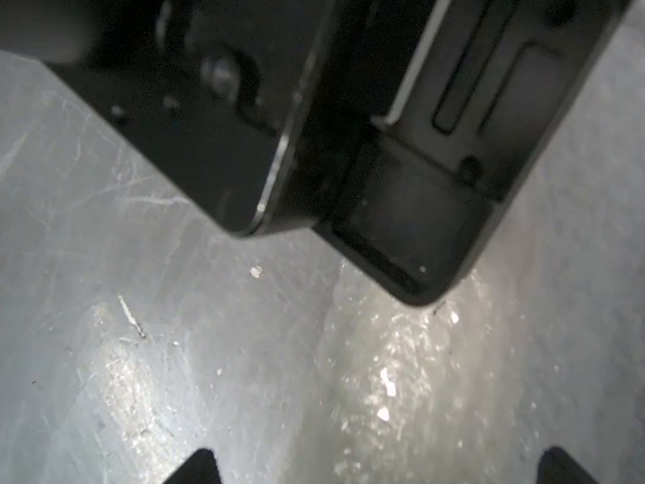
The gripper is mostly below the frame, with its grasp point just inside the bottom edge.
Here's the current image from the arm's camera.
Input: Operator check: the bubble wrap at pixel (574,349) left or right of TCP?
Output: right
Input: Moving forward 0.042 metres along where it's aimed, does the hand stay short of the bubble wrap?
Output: yes
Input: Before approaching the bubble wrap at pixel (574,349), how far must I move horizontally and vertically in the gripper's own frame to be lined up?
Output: 0.094 metres right, 0.031 metres down
